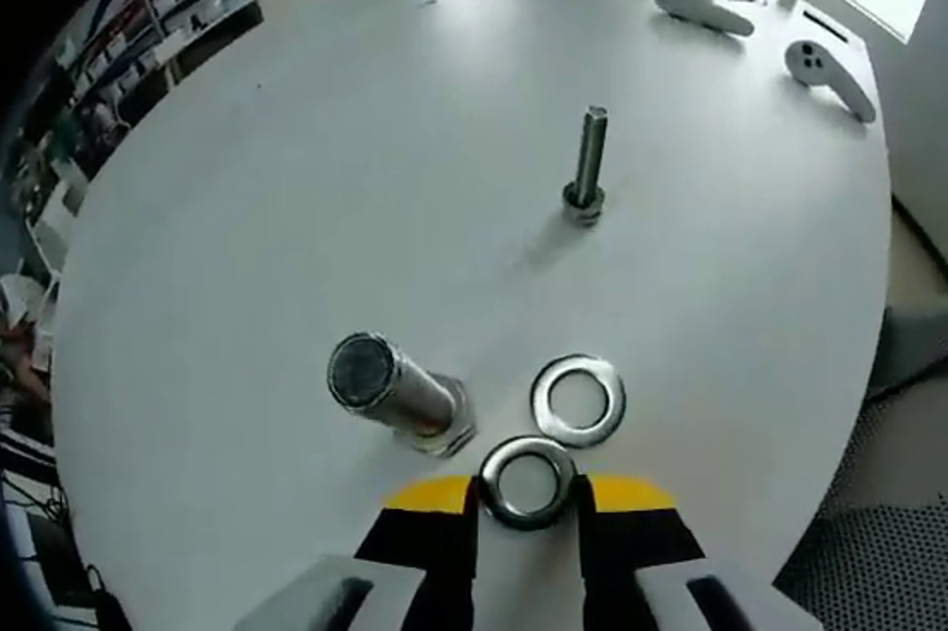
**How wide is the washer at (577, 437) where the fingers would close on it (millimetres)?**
36

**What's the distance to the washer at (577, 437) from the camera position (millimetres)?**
130

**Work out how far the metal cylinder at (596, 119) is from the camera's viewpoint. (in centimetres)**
11.8

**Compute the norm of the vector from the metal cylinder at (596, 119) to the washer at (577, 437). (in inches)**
4.6

